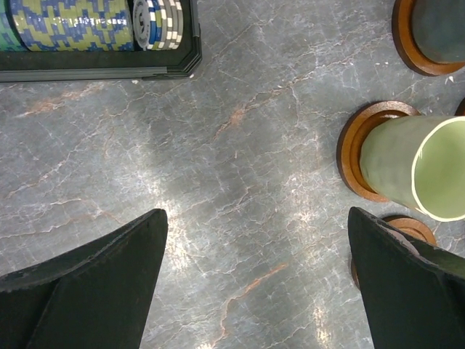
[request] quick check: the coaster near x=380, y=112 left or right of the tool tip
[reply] Right.
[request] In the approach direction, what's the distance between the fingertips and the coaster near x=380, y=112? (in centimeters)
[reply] 17.5 cm.
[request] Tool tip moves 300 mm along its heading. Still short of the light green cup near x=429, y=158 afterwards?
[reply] No.
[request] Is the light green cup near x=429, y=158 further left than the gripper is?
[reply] No.
